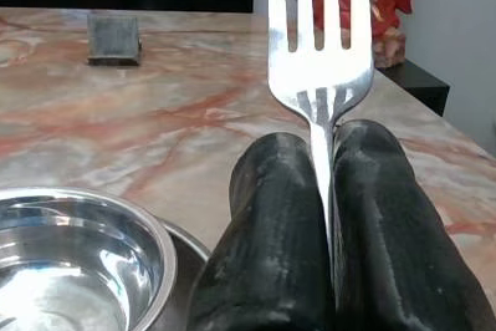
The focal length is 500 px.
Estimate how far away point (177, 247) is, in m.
0.25
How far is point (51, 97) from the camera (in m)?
0.50
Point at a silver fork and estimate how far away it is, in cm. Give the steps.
Location: (318, 83)
Opposite edges: (274, 94), (364, 94)
Span in pixels = 364 - 274 = 90 px
Actual span ~ 2.0 cm
Distance from the camera = focal length * actual span / span in pixels = 500 * 2.0 / 90 = 11.1 cm
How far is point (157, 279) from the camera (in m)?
0.23
